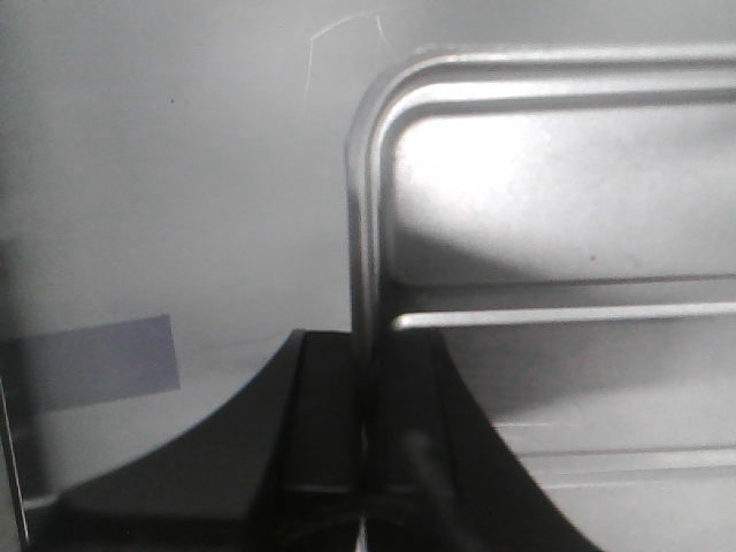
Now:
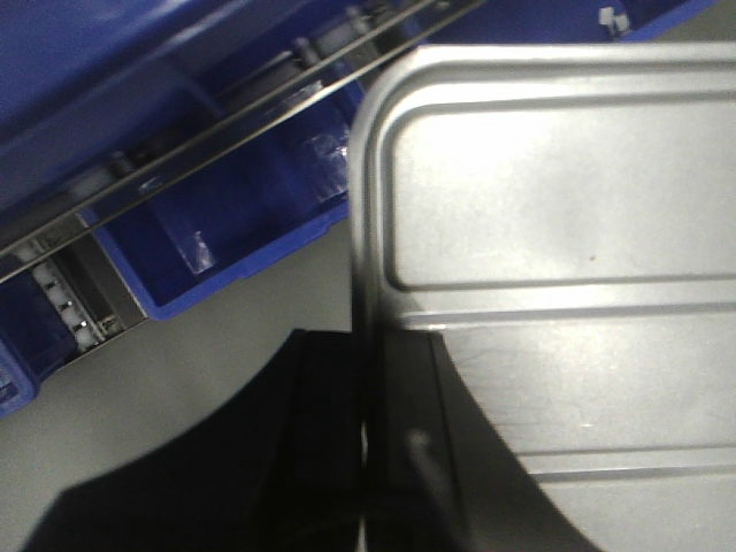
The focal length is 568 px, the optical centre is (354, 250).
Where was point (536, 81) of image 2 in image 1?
[534, 80]
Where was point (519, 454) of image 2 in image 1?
[519, 455]
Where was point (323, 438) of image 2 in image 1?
[322, 435]
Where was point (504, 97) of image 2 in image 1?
[502, 96]
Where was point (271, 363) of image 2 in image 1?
on the gripper
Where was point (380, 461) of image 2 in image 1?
on the gripper
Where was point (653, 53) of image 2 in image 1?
[651, 52]
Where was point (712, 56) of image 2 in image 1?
[710, 55]
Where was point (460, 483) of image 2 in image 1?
on the gripper
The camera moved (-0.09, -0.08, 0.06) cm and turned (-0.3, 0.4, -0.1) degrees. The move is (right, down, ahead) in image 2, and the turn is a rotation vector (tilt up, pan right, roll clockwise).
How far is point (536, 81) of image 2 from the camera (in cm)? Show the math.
In image 1: (534, 80)
Lens distortion: small
Corrected for the turn = (534, 80) rotated by (0.3, -0.4, 0.1) degrees = (530, 77)
Shift in x = 530 - 536 = -6 px, too small to triangulate
Depth by eye ≈ 11.0 cm
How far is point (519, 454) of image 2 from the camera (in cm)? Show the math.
In image 1: (519, 455)
Lens distortion: small
Corrected for the turn = (519, 455) rotated by (0.3, -0.4, 0.1) degrees = (514, 452)
Shift in x = 514 - 519 = -5 px, too small to triangulate
Depth by eye ≈ 13.1 cm
